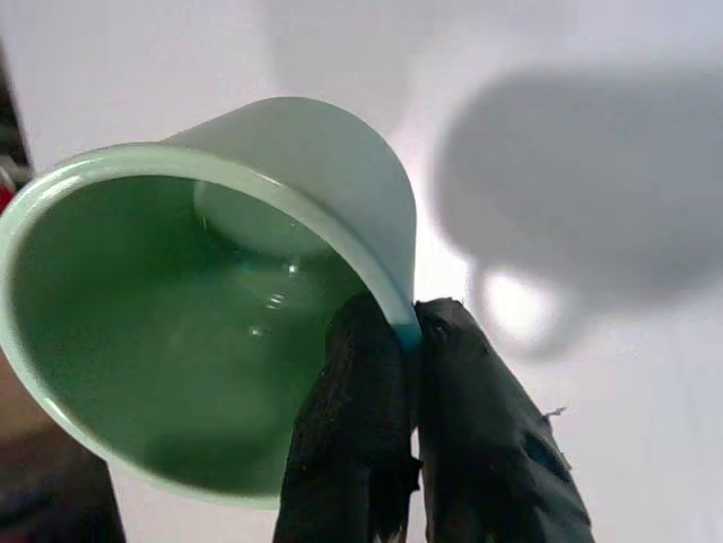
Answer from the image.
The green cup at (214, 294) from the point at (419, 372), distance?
9.7 centimeters
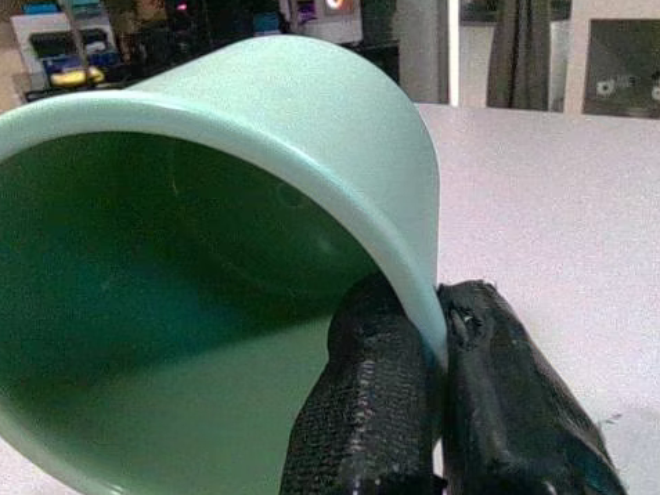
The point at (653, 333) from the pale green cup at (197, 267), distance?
31.4 centimeters
